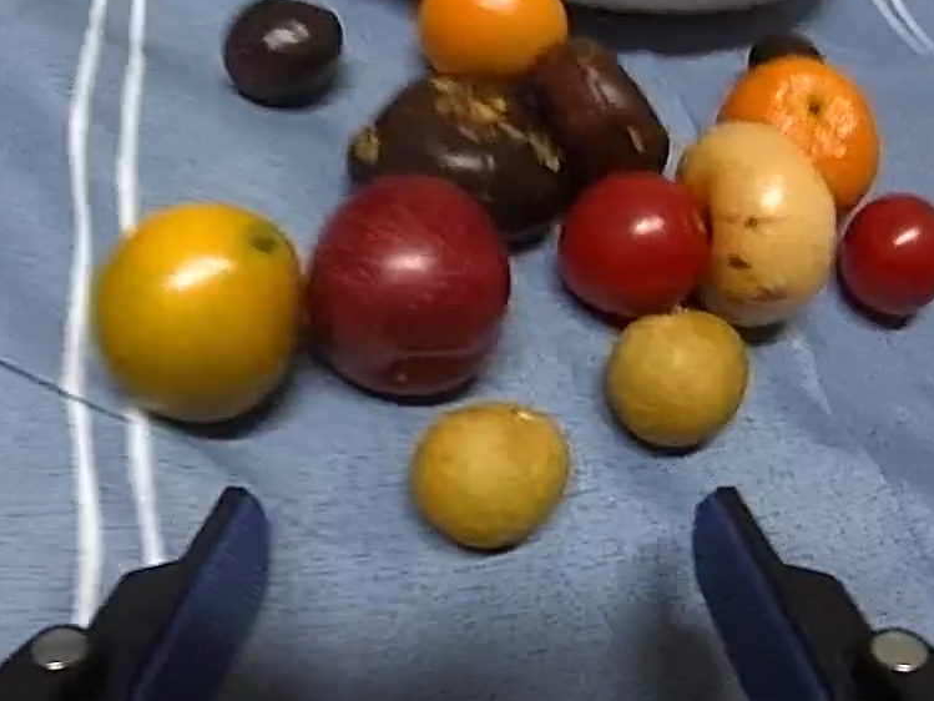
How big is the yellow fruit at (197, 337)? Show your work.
True size ≈ 3.7 cm
Endpoints: (197, 203), (197, 422)
Apparent size = 422 - 203 = 219 px
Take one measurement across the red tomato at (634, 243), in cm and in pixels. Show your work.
True size ≈ 3.1 cm
Endpoints: (557, 260), (704, 228)
Apparent size = √((704 - 557)² + (260 - 228)²) = 150 px
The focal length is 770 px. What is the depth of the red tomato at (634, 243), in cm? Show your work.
Depth = focal length × true size / apparent size = 770 × 3.1 / 150 = 15.9 cm
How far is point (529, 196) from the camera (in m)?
0.160
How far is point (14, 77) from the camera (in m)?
0.174
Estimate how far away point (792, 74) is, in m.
0.178
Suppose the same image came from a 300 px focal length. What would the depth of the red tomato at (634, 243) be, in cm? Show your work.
Depth = focal length × true size / apparent size = 300 × 3.1 / 150 = 6.2 cm
